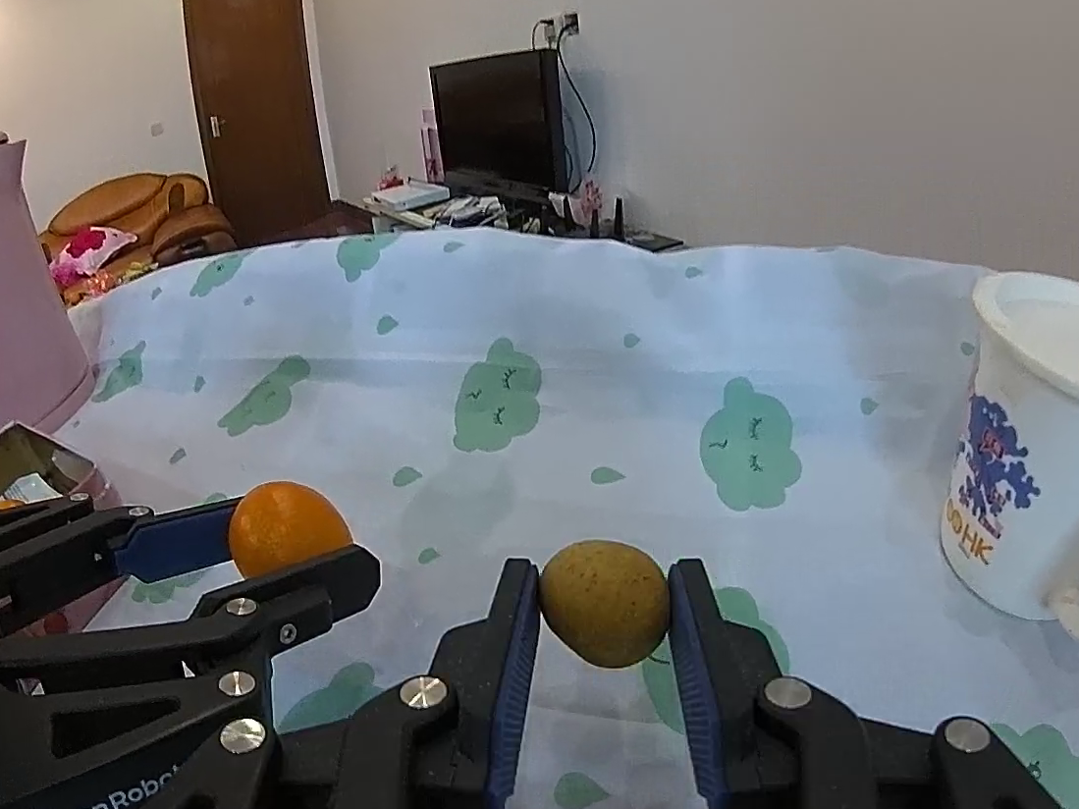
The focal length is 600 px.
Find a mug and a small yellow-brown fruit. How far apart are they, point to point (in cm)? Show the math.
Mug: pixel (1073, 449), depth ≈ 12.9 cm
Small yellow-brown fruit: pixel (604, 603), depth ≈ 10.9 cm
Difference across the image ≈ 13.3 cm
Depth difference = 12.9 - 10.9 = 2.0 cm
Total distance = √(difference across the image² + depth difference²) = √(13.3² + 2.0²) = 13.4 cm
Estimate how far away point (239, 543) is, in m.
0.15
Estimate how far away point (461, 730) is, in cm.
7.3
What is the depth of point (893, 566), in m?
0.20
